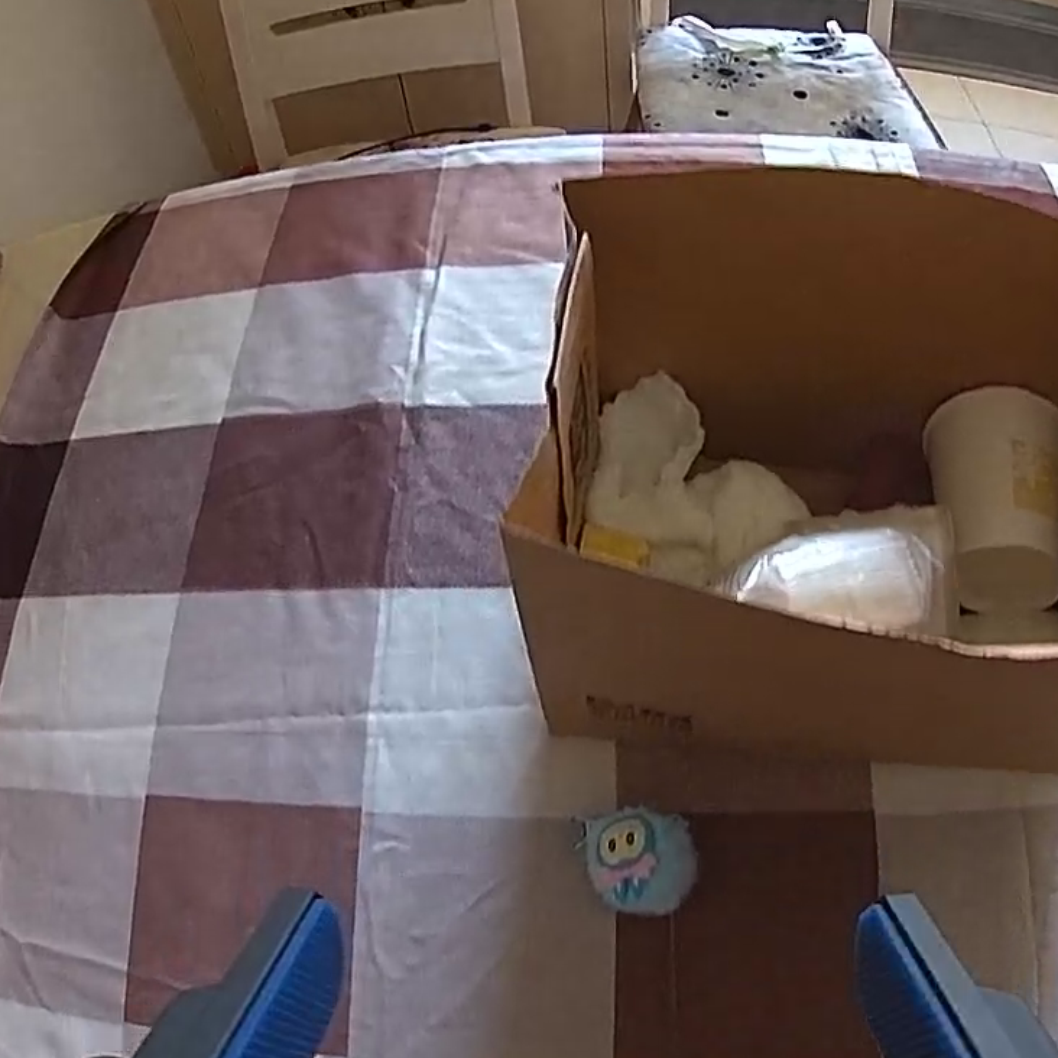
Q1. So in this shot, is the fluffy blue pom-pom right or left of the beige paper cup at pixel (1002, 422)?
A1. left

Q2. For moving the beige paper cup to the fluffy blue pom-pom, state the direction in the image: up or down.
A2. down

Q3. Is the fluffy blue pom-pom narrow enough to fit between gripper fingers that open to 8 centimeters? Reply YES or NO.
A3. YES

